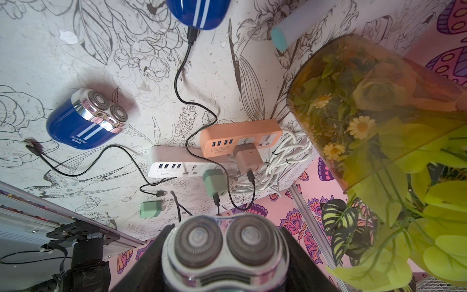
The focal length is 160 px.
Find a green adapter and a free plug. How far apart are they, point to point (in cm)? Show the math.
Green adapter: at (214, 182), depth ~ 32.4 cm
Free plug: at (31, 145), depth ~ 20.1 cm
Offset across the image ~ 22.7 cm
Depth offset = 32.4 - 20.1 = 12.3 cm
Total distance = sqrt(offset across the image**2 + depth offset**2) = sqrt(22.7**2 + 12.3**2) = 25.8 cm
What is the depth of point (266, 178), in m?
0.523
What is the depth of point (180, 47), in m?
0.179
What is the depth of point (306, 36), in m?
0.220
